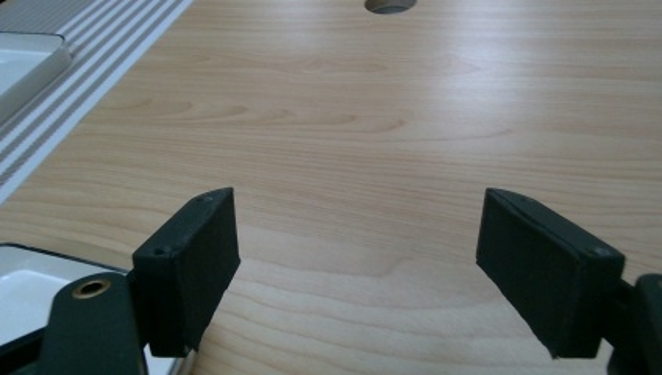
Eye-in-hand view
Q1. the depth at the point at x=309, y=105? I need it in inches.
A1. 9.8

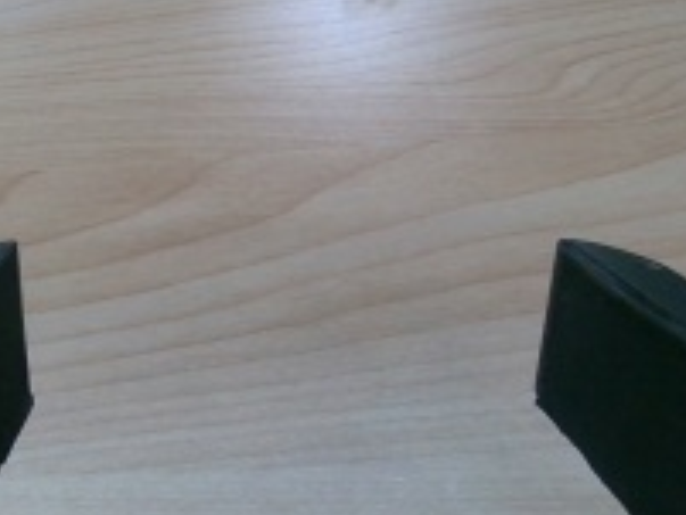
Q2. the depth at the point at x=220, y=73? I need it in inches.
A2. 8.6

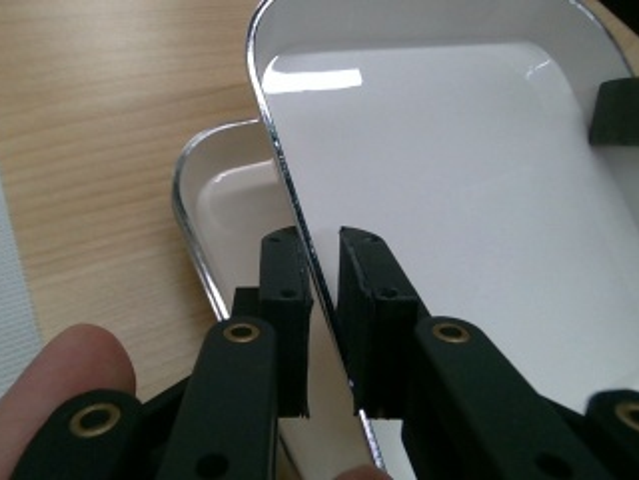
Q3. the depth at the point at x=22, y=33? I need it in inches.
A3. 7.0

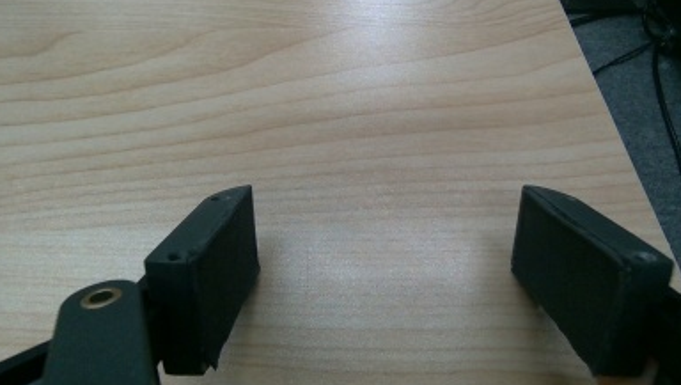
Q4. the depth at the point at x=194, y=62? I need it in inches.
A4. 5.7

